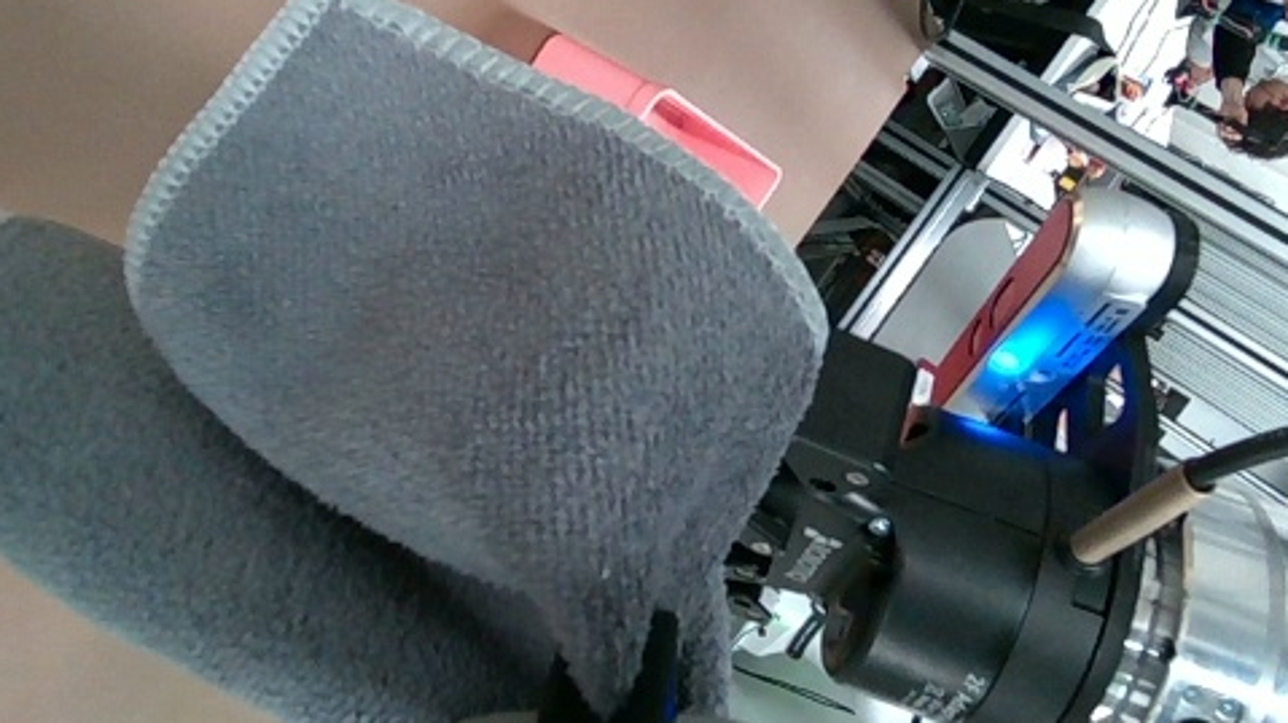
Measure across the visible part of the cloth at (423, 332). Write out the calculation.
Real size ≈ 10.7 cm
Endpoints: (220, 684), (566, 86)
Size in pixels = √((566 - 220)² + (684 - 86)²) = 691 px
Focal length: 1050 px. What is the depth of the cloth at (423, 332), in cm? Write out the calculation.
Distance = focal length · real size / size in pixels = 1050 · 10.7 / 691 = 16.3 cm
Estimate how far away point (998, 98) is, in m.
1.183
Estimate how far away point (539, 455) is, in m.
0.151
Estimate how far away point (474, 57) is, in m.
0.178
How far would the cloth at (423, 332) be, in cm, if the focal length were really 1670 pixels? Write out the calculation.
Distance = focal length · real size / size in pixels = 1670 · 10.7 / 691 = 25.9 cm
